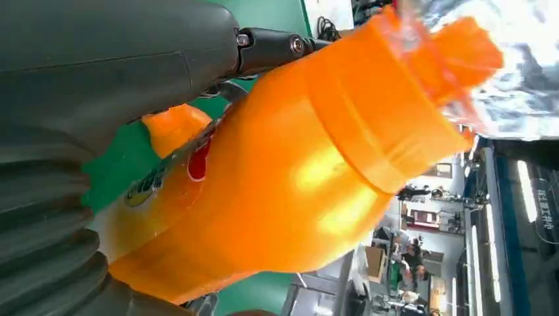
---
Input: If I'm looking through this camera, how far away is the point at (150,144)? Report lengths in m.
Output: 0.348 meters.
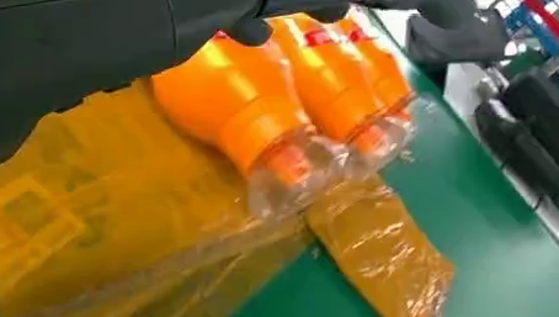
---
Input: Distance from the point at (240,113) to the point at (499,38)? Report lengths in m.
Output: 0.653 meters.
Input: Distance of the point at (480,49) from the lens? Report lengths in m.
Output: 0.789 meters.
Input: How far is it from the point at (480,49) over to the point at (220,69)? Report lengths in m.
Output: 0.615 meters.
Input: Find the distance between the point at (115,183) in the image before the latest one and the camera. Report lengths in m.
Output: 0.305 meters.
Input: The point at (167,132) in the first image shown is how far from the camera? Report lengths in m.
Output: 0.323 meters.
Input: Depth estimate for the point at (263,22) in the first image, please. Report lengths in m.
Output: 0.596 meters.
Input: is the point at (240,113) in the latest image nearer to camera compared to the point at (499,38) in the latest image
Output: Yes.
